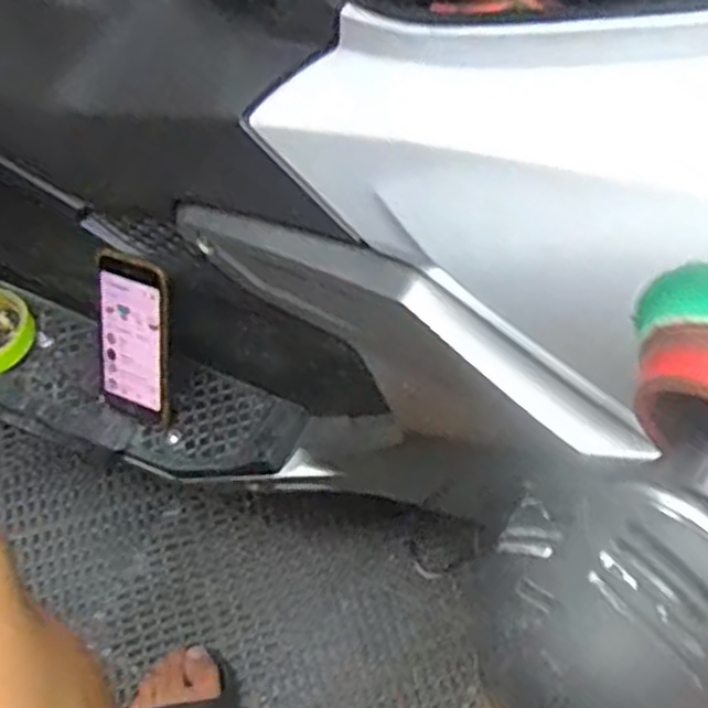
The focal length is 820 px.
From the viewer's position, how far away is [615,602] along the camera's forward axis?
17.7 cm

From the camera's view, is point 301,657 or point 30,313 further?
point 301,657

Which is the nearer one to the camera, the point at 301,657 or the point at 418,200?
the point at 418,200

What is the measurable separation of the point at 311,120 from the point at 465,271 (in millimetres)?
108

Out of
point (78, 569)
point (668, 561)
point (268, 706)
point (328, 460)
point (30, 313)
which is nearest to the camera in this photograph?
point (668, 561)

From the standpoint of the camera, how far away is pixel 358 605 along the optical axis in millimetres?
858

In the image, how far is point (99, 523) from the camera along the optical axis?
926 mm

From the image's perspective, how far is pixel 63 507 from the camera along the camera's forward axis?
36.81 inches

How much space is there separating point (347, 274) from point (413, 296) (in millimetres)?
49

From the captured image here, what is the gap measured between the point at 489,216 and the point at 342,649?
23.68 inches

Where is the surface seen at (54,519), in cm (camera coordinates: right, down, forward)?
(-33.0, 18.5, 92.7)

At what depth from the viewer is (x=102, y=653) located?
2.791ft

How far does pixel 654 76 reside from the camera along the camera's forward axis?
288 millimetres

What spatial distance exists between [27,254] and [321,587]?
44.4cm

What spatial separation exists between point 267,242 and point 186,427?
23.1 centimetres

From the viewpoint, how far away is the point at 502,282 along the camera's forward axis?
0.393 m

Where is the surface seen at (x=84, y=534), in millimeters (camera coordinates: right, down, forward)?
(-295, 200, 918)

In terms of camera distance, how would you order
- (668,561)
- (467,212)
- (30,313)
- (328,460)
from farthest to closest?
1. (30,313)
2. (328,460)
3. (467,212)
4. (668,561)

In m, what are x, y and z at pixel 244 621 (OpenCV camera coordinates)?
(-0.115, 0.284, 0.868)

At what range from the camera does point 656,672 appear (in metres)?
0.173

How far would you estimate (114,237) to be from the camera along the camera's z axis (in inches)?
25.28

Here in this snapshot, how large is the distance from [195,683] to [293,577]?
15.3 cm

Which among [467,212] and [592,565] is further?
[467,212]
